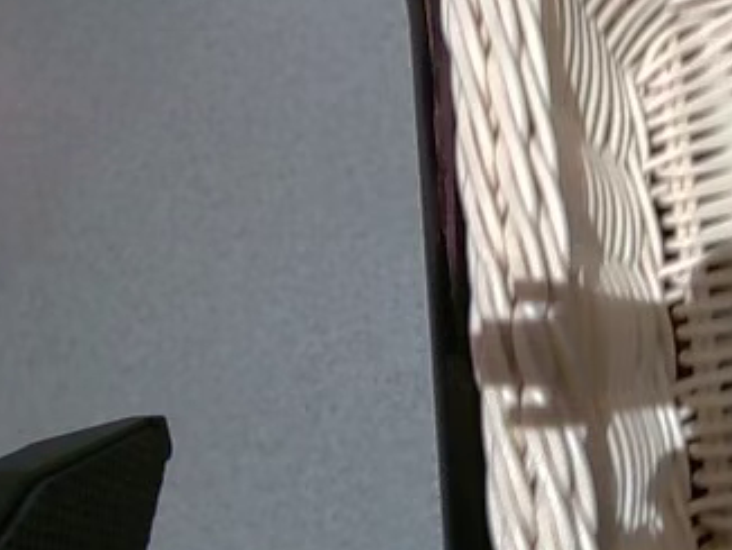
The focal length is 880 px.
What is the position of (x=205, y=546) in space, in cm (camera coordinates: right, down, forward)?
(-11.1, 18.8, 60.7)

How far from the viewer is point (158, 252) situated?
2.219ft

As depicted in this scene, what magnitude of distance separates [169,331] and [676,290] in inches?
20.72

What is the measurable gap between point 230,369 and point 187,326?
0.164ft

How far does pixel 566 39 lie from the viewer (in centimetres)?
14.7

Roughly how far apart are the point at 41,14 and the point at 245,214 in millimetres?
290

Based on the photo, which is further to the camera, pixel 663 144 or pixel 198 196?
pixel 198 196

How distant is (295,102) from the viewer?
0.65m

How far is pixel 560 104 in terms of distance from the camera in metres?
0.14

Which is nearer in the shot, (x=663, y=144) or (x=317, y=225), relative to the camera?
(x=663, y=144)

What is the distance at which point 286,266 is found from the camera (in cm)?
62.5

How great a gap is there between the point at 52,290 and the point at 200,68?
208 mm

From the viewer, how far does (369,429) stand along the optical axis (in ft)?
1.91

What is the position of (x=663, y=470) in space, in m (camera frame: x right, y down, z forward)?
(0.055, 0.036, 0.158)

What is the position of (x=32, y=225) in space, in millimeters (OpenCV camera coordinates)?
(-266, -38, 738)

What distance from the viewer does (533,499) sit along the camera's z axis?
131mm

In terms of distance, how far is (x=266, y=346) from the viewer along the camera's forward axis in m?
0.62

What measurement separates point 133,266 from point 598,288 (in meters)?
0.58

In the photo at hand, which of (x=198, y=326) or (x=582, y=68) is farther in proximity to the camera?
(x=198, y=326)

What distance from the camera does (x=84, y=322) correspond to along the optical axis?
2.275ft

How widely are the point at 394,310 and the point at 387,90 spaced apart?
15.1 cm
